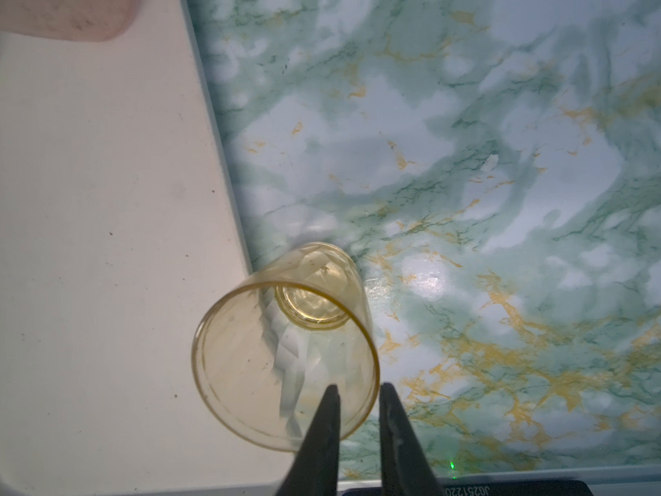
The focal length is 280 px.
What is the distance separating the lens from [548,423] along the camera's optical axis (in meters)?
0.19

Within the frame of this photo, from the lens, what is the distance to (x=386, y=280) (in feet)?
0.58

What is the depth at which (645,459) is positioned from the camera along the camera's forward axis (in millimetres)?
191

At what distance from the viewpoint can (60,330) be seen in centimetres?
21.7

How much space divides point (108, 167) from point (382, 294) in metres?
0.18

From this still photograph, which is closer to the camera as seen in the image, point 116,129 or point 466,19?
point 466,19

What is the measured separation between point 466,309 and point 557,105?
4.77 inches

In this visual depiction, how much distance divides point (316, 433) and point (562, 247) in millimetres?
173

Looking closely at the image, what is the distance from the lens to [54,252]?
0.20 metres

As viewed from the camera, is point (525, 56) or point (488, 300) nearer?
point (525, 56)

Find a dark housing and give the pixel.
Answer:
[467, 489]

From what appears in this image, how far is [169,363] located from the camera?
0.700 feet

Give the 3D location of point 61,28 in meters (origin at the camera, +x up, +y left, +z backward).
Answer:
(0.106, 0.138, -0.157)

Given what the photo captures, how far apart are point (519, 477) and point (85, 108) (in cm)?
37.6

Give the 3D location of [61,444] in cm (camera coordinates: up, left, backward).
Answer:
(-14.5, 21.1, -24.9)

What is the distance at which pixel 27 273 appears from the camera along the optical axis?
0.20 m

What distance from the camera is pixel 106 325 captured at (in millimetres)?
211
